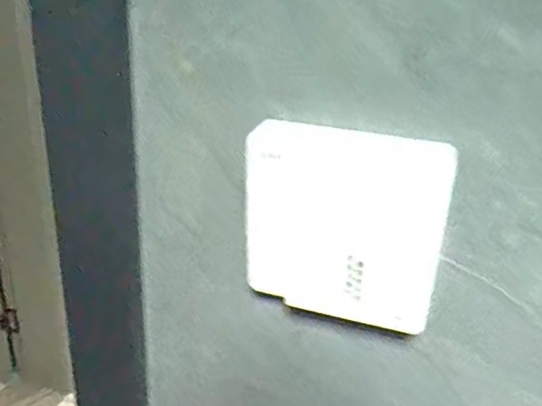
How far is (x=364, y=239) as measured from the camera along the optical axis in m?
0.248

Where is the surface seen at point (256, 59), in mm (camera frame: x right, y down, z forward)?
(-7, -64, 254)

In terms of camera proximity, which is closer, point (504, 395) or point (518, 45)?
point (518, 45)

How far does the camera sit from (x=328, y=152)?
25.0 cm

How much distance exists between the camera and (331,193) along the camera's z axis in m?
0.246

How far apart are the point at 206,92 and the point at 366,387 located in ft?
0.575

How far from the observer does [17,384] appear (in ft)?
6.270

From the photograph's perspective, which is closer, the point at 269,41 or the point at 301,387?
the point at 269,41

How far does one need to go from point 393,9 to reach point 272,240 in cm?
11.2

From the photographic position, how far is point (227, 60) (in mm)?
258

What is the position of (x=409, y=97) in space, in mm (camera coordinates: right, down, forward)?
(58, -44, 237)

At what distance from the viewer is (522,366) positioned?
0.264 metres

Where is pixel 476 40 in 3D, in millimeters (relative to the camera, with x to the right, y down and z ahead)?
(79, -63, 218)

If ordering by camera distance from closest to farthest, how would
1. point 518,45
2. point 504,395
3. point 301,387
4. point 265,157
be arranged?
1. point 518,45
2. point 265,157
3. point 504,395
4. point 301,387

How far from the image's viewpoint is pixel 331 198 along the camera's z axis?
0.807 ft

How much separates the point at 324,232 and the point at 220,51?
0.094m

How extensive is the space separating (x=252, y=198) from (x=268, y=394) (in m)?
0.138

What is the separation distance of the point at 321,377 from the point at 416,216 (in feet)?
0.401

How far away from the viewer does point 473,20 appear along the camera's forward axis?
217 mm

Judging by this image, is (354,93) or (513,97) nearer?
(513,97)

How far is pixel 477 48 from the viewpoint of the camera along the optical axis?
8.62 inches

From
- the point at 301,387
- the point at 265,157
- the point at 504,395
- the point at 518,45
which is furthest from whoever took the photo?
the point at 301,387
